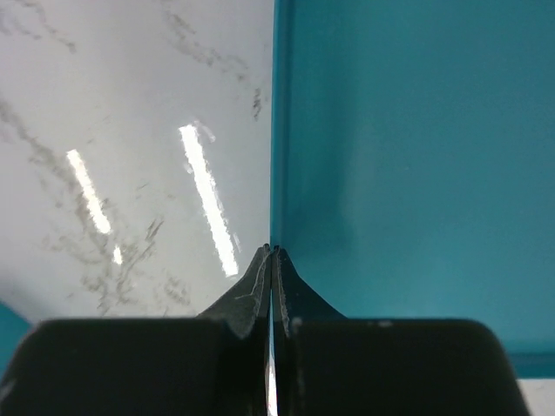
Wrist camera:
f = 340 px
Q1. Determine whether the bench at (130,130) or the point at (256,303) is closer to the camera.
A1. point at (256,303)

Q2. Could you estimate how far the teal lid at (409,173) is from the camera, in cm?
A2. 15.6

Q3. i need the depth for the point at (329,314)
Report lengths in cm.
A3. 7.9

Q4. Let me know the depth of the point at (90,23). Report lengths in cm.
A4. 14.5

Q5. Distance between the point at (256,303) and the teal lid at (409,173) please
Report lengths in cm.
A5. 10.4

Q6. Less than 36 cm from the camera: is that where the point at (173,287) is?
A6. Yes

